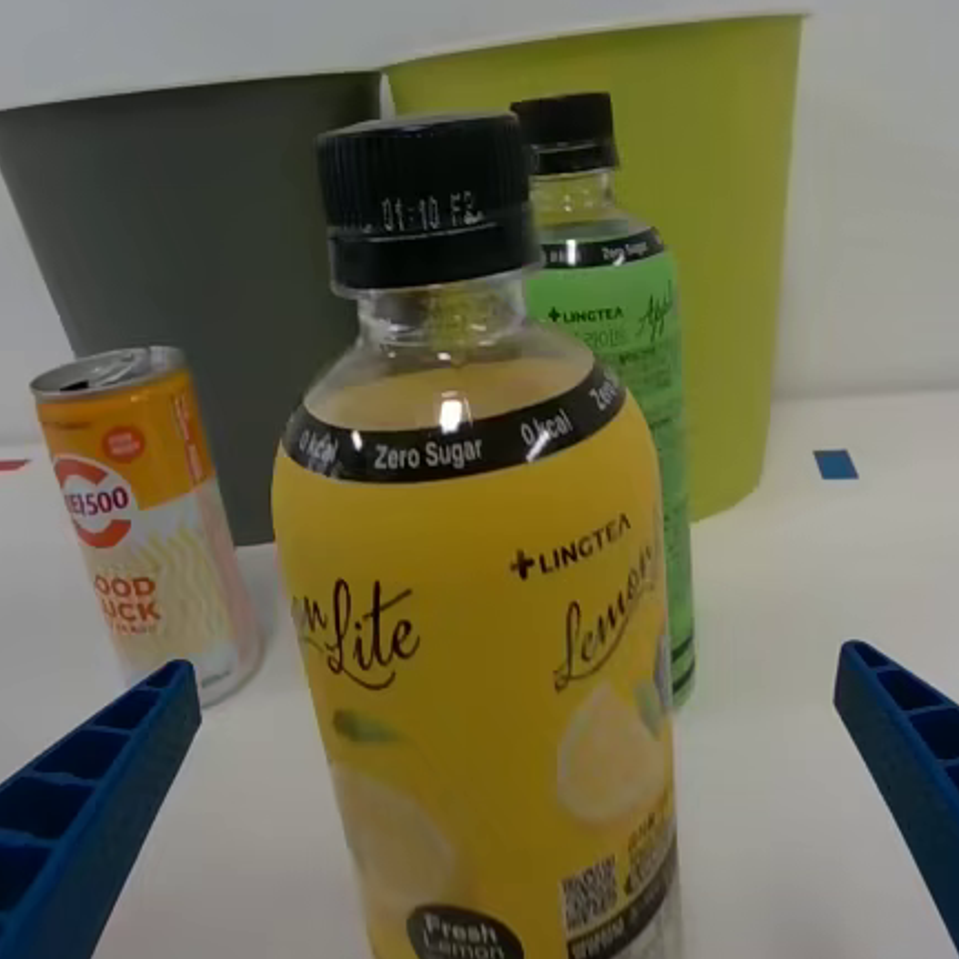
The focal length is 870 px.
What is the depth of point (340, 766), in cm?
14.1
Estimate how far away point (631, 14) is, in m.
0.50
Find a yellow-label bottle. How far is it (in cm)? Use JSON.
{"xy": [489, 689], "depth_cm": 12.2}
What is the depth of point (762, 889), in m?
0.24
